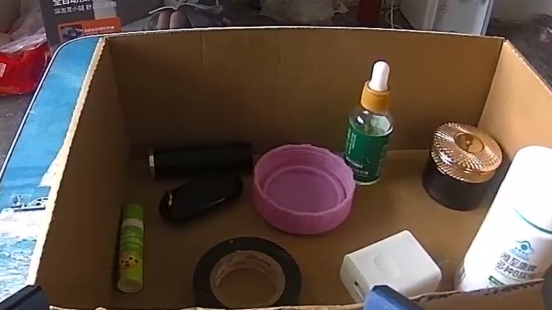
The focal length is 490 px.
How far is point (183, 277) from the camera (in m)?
0.316
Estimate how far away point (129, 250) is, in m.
0.316
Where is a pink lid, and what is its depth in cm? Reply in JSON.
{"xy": [304, 188], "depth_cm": 36.0}
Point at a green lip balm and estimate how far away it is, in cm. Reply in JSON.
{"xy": [131, 247], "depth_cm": 31.7}
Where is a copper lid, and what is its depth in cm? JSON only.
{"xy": [462, 162], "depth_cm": 32.5}
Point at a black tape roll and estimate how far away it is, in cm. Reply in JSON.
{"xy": [247, 275], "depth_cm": 30.8}
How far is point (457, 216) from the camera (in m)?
0.343
